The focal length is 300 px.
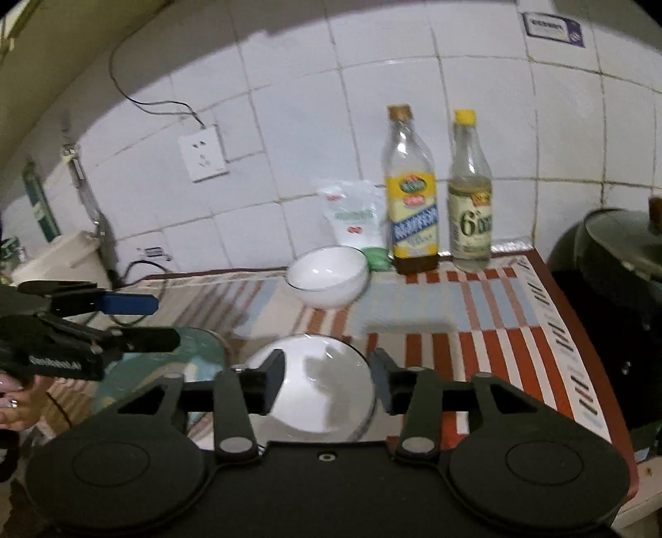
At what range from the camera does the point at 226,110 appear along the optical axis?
1.476ft

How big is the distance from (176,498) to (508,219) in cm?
56.3

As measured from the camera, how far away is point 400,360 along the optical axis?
0.344 meters

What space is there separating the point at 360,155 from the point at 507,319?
33.0cm

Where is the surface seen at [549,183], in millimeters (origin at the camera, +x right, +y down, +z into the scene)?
(380, -174, 400)

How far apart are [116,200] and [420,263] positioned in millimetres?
695

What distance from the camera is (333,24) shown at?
0.339 meters

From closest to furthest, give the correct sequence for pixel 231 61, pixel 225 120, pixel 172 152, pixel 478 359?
pixel 478 359 < pixel 231 61 < pixel 225 120 < pixel 172 152

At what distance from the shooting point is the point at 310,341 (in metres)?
0.280

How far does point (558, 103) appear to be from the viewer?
12.51 inches

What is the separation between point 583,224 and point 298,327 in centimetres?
45.8

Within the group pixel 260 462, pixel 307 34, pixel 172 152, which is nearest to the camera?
pixel 260 462

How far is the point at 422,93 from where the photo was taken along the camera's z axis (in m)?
0.380

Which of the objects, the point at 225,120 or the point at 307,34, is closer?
the point at 307,34

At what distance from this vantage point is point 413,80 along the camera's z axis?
0.371 metres

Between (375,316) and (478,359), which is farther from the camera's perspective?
(375,316)

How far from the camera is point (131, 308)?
239 mm

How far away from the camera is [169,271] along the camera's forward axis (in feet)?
2.272

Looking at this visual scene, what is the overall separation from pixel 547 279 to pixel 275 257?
19.64 inches

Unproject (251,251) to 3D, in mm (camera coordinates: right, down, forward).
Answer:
(-150, -71, 610)

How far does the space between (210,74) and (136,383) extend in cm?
50.5

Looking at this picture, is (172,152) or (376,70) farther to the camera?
(172,152)

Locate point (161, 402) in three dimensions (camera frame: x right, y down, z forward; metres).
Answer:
(-0.048, 0.033, 0.076)
